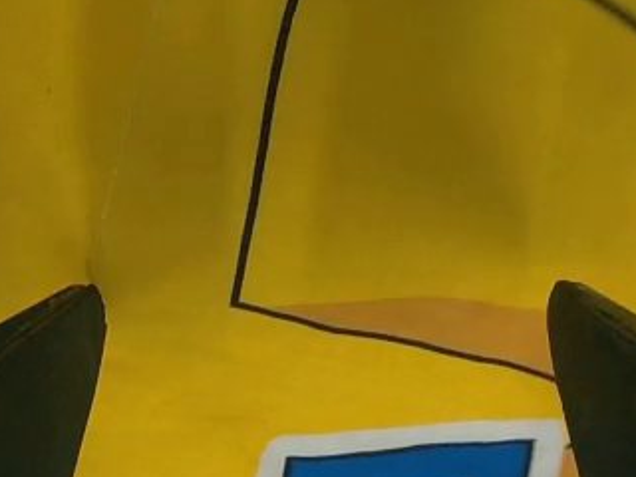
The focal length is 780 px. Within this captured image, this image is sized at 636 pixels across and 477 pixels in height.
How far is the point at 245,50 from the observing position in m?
0.13

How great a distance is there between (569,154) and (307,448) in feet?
0.31

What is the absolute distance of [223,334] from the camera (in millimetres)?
167

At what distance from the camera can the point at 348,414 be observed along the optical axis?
0.18 m

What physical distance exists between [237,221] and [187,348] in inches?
1.36

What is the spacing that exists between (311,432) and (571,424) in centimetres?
6.8

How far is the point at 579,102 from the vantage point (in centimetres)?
14.3

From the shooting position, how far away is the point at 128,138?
138mm

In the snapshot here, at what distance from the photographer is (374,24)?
131 mm

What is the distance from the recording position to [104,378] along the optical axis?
0.17 metres

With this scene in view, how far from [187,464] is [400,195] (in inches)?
3.45

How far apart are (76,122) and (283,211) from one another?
4.1 centimetres

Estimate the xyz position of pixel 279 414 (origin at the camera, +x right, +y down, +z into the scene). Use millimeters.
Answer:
(-9, 41, 182)

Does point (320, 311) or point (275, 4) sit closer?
point (275, 4)

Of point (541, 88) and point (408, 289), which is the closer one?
point (541, 88)

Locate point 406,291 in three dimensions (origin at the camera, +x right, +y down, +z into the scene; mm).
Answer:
(19, 11, 164)

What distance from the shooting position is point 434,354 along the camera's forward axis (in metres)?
0.18

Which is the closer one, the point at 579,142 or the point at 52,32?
the point at 52,32

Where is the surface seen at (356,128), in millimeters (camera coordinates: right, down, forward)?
(7, -20, 141)

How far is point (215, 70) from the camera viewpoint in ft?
0.43

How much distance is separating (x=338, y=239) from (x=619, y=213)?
5.8 centimetres
